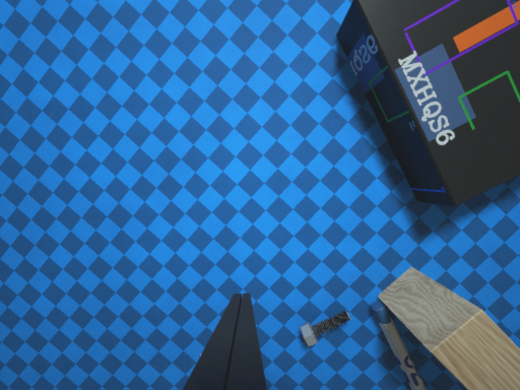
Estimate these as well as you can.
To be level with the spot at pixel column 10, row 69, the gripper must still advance 44 mm.
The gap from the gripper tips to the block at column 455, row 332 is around 109 mm.
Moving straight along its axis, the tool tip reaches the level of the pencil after 28 mm.
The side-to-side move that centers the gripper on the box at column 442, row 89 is 109 mm right.
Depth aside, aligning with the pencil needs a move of 109 mm right and 52 mm down.
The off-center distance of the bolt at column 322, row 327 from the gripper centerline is 55 mm right.
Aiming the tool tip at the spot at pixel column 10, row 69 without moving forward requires 170 mm left and 146 mm up.
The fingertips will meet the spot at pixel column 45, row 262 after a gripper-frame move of 158 mm left, 2 mm up and 46 mm forward.
